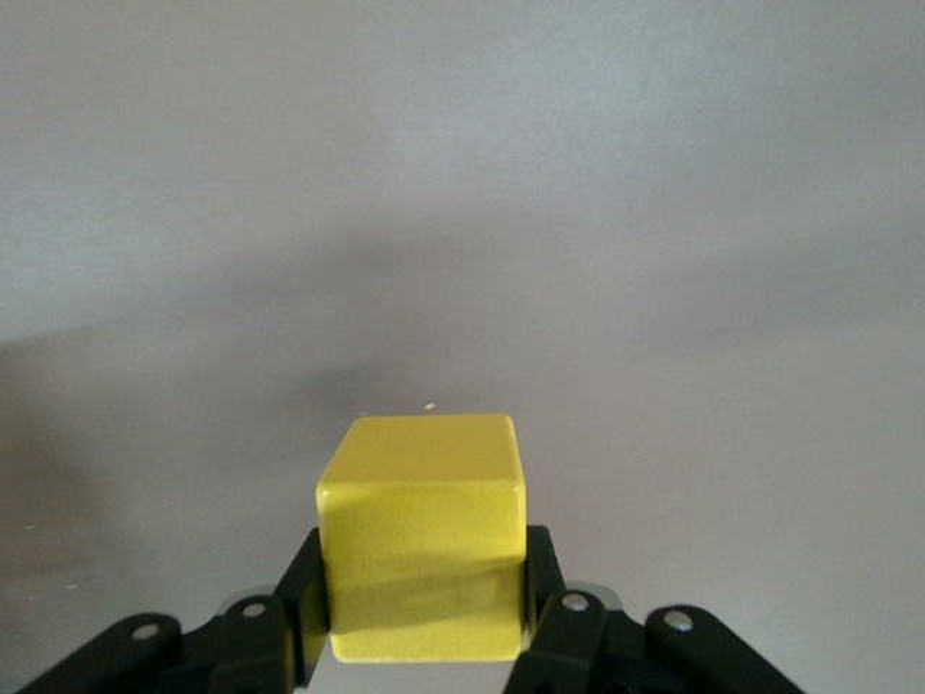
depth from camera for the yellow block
Approximately 13 cm

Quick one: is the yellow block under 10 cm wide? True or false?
True

